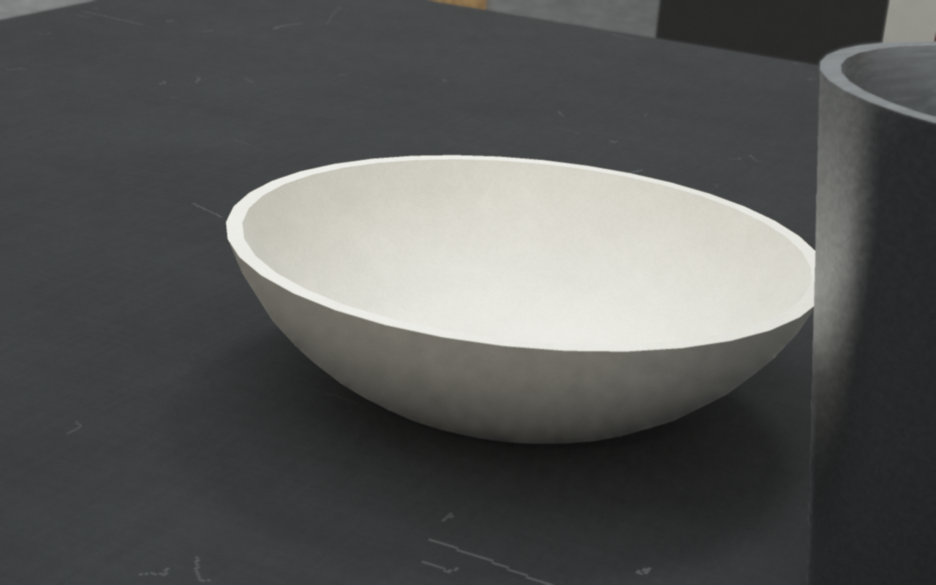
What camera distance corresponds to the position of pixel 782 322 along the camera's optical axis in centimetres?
29.0

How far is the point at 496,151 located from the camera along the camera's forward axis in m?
0.504

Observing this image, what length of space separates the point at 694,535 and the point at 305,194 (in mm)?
117

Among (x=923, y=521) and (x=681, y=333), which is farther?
(x=681, y=333)

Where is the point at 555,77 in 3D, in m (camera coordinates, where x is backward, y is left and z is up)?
(-0.607, -0.032, 0.078)

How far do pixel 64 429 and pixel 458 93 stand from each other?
29.4 centimetres

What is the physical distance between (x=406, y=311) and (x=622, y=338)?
1.82 inches

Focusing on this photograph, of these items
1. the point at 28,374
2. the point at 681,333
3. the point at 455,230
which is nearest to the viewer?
the point at 28,374

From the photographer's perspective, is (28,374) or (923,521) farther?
(28,374)

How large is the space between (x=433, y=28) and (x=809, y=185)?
227mm

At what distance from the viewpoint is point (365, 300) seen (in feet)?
1.150

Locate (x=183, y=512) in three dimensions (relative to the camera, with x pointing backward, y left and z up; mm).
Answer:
(-275, 47, -36)

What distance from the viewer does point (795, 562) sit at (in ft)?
0.902

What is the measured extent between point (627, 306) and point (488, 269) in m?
0.032

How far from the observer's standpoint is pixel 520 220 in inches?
14.70

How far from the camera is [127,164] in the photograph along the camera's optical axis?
1.508ft

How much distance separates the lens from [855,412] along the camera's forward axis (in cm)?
23.5

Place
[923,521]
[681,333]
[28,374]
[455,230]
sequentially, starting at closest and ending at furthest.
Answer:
1. [923,521]
2. [28,374]
3. [681,333]
4. [455,230]

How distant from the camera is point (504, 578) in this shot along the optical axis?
0.262 metres

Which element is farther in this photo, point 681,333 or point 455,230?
point 455,230

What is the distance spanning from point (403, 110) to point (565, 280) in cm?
18.9

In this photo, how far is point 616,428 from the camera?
293mm

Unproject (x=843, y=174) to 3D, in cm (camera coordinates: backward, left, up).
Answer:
(-22.7, -5.1, 1.6)
